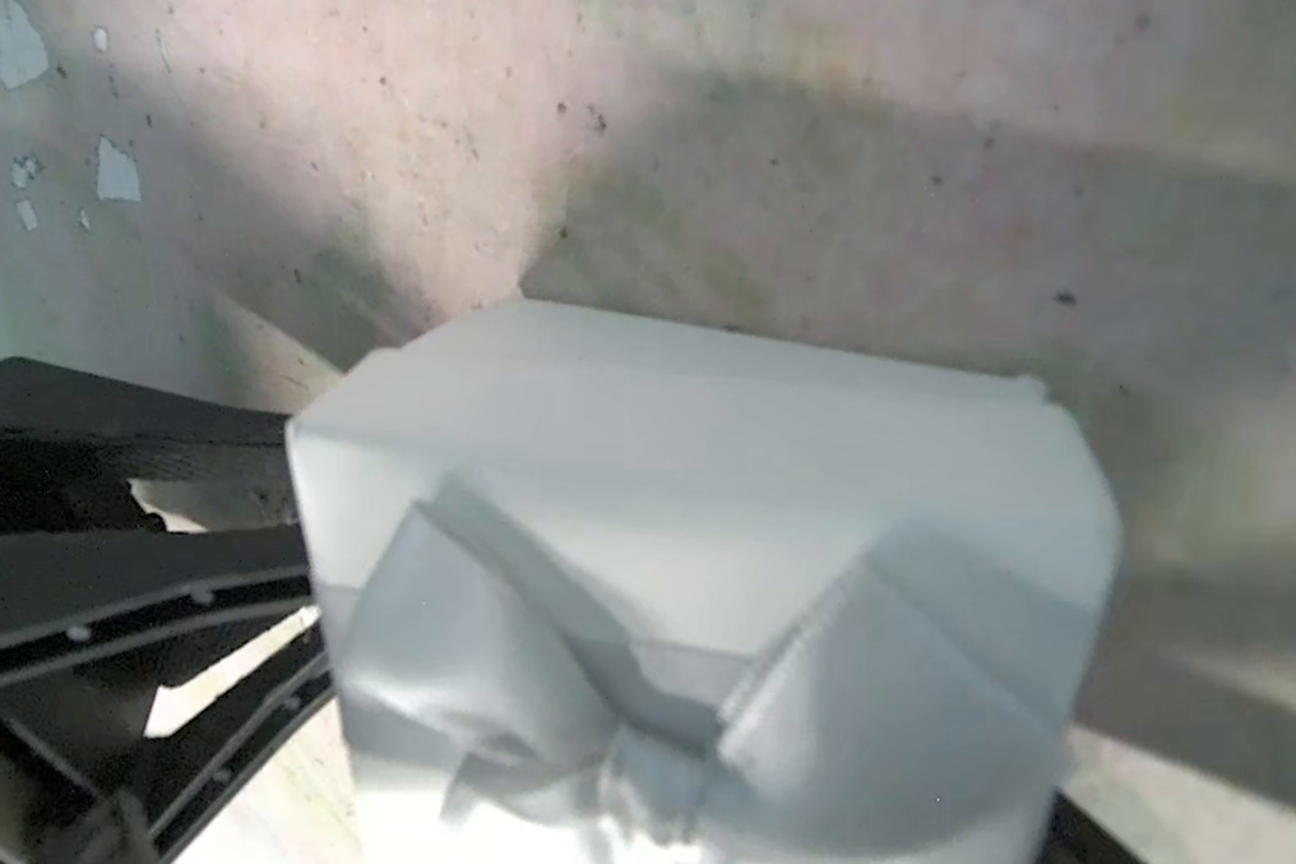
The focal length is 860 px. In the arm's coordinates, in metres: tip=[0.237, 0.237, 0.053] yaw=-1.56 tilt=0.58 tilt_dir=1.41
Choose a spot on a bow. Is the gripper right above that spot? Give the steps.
Bow: at (637, 742)
Going straight down, the gripper lands at: (559, 824)
Offset right in the image ≈ 0.010 m
Offset up in the image ≈ 0.017 m
Image right, in the arm's axes = (cos(yaw), sin(yaw)) = (cos(-1.56), sin(-1.56)) = (0.011, -1.000)
Image up, in the arm's axes = (-sin(yaw), cos(yaw)) = (1.000, 0.011)
Move = offset right × image right + offset up × image up = 0.010 × (0.011, -1.000) + 0.017 × (1.000, 0.011) = (0.017, -0.010) m
Target = tip + move = (0.237, 0.237) + (0.017, -0.010) = (0.254, 0.227) m
Distance to move = √(0.017² + (-0.010)²) = 0.01972 m
Lined up (within 0.02 m)? 0.01972 < 0.02, so yes
